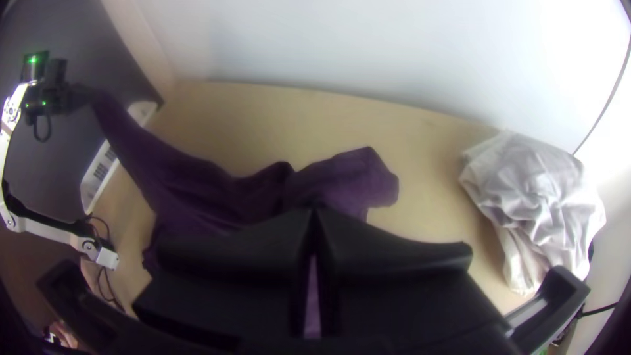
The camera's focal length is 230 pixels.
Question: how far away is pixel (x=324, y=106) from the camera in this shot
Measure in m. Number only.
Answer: 0.531

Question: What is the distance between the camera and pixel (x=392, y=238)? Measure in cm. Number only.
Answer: 5.4

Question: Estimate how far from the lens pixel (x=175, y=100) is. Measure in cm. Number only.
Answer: 73.4

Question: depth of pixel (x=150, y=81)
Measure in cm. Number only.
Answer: 134.5

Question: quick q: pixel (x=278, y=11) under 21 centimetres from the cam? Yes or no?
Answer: no

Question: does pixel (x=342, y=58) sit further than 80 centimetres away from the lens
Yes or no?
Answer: no

